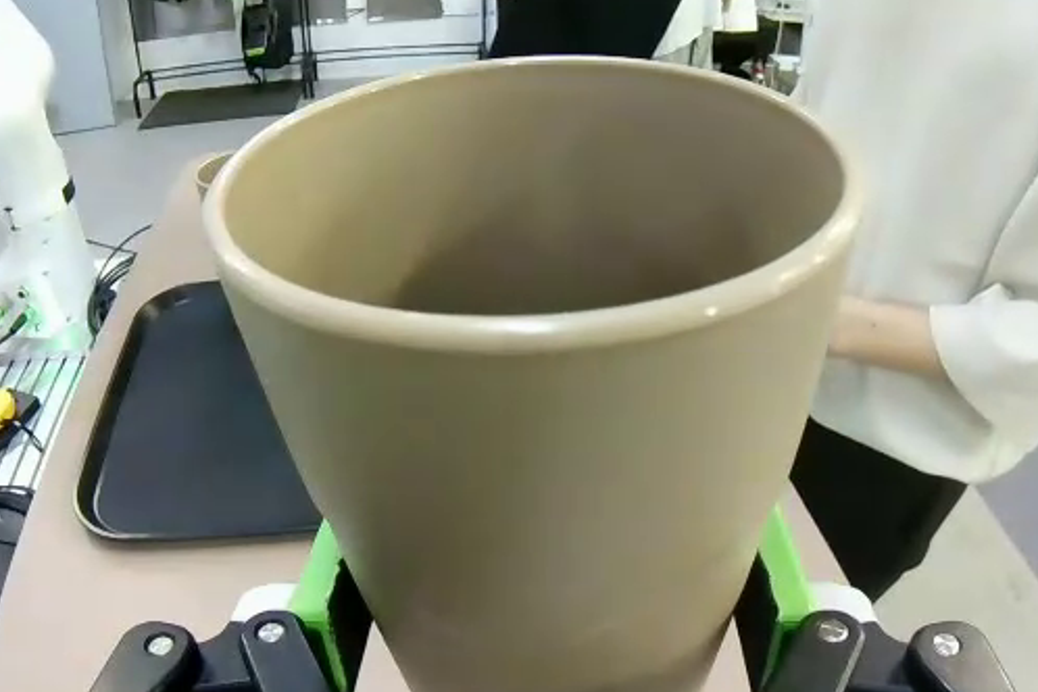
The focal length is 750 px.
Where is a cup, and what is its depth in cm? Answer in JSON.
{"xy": [530, 286], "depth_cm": 13.6}
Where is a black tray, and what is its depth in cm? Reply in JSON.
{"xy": [188, 463], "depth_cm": 54.1}
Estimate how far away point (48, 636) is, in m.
0.40
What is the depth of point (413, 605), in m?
0.09
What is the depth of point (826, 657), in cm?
8.9
